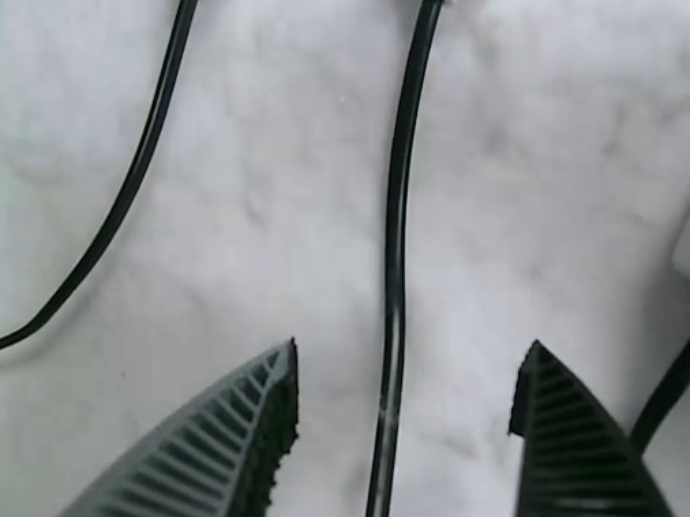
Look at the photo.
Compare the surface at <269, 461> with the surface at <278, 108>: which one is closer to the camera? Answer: Looks like the surface at <269, 461>.
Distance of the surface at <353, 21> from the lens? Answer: That's 15.4 cm.
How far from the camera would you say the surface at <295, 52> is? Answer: I'd say 15.7 cm.
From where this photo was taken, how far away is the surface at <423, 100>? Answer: Around 15.1 cm.
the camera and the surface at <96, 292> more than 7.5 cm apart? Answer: yes
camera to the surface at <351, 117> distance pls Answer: Roughly 15.4 cm.
